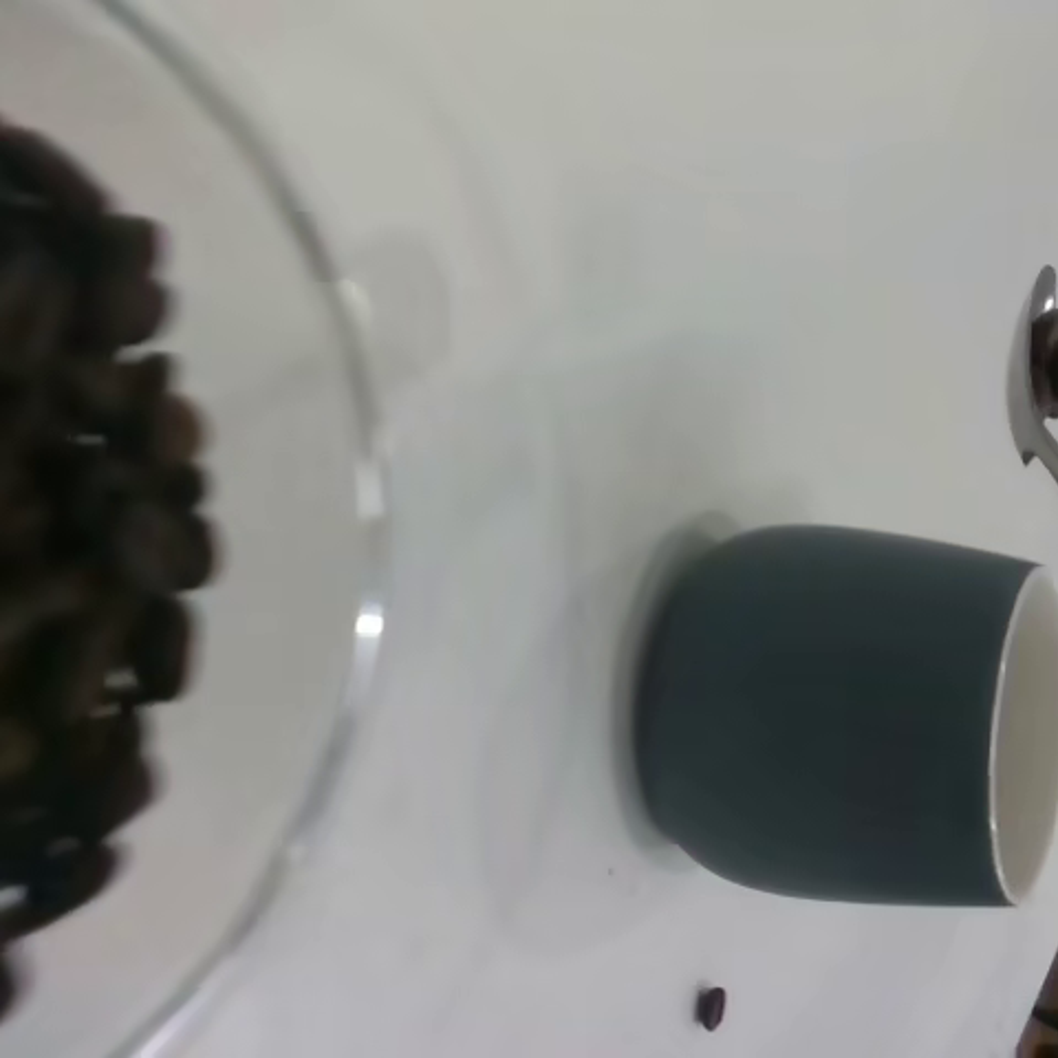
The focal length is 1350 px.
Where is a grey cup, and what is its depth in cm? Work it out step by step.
Position in the image: (838, 717)
Edge pixels: (828, 900), (874, 533)
Span in the image = sqrt((874 - 828)**2 + (900 - 533)**2) = 370 px
True span ~ 8.9 cm
Depth = focal length * true span / span in the image = 1350 * 8.9 / 370 = 32.5 cm
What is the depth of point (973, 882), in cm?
30.1
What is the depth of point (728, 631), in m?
0.317
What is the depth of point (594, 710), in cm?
31.5
